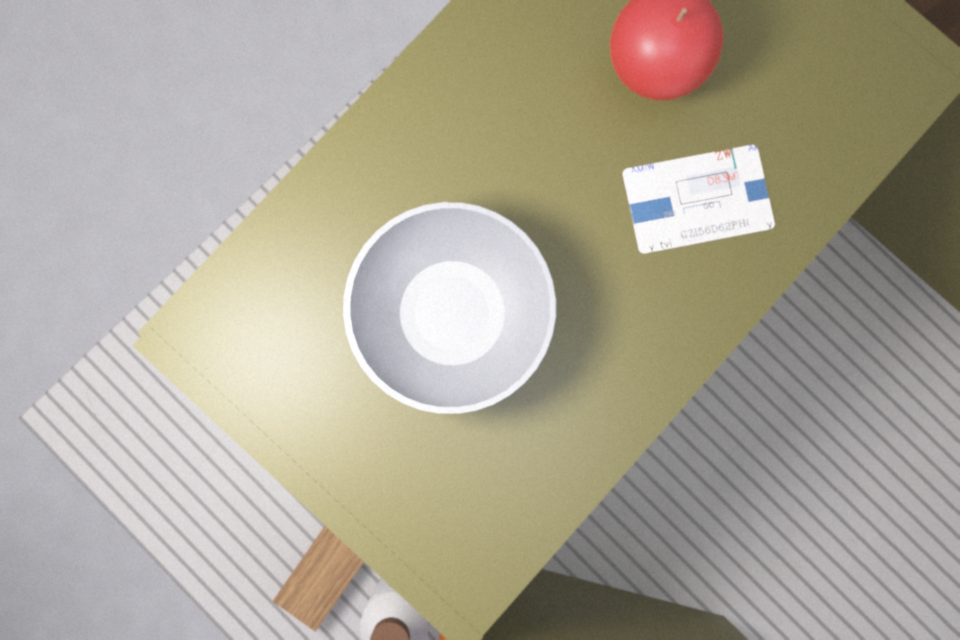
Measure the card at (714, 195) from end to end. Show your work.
True size: about 8.6 cm
Endpoints: (631, 211), (765, 186)
Size in pixels = sqrt((765 - 631)^2 + (211 - 186)^2) = 136 px
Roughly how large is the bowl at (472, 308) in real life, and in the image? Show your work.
True size: about 11.7 cm
Endpoints: (344, 308), (554, 308)
Size in pixels = 554 - 344 = 210 px
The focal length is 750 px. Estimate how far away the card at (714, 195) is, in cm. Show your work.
Distance from the camera = focal length * true size / size in pixels = 750 * 8.6 / 136 = 47.4 cm
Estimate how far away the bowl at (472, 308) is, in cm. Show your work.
Distance from the camera = focal length * true size / size in pixels = 750 * 11.7 / 210 = 41.8 cm
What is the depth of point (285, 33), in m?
1.571
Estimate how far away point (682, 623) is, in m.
0.622
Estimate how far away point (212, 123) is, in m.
1.556
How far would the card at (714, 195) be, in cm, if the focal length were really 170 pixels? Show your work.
Distance from the camera = focal length * true size / size in pixels = 170 * 8.6 / 136 = 10.8 cm
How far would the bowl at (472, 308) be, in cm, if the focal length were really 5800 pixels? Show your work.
Distance from the camera = focal length * true size / size in pixels = 5800 * 11.7 / 210 = 323.1 cm
